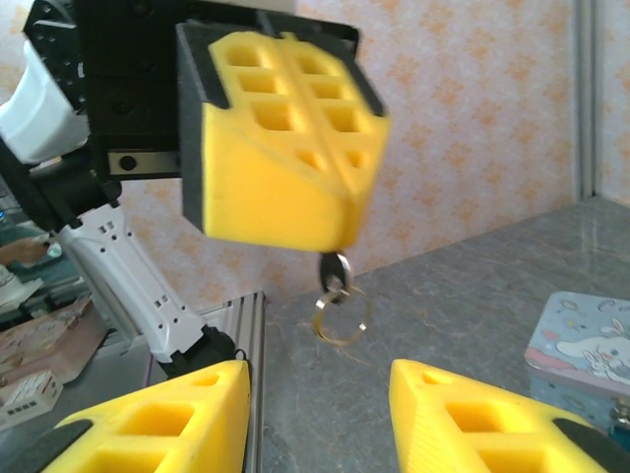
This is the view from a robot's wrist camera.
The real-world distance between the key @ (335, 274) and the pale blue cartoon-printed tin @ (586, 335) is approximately 42.2 centimeters.
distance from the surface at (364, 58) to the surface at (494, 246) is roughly 41.9 centimeters
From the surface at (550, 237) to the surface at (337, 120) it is 71.9 centimeters.
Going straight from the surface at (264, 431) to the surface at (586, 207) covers 70.9 centimeters.
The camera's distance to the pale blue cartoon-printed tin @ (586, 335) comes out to 39.9 centimeters.
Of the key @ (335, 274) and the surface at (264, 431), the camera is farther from the surface at (264, 431).
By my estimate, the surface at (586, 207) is 74.0 centimeters from the camera.
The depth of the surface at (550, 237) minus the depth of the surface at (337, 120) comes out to 58.7 centimeters.
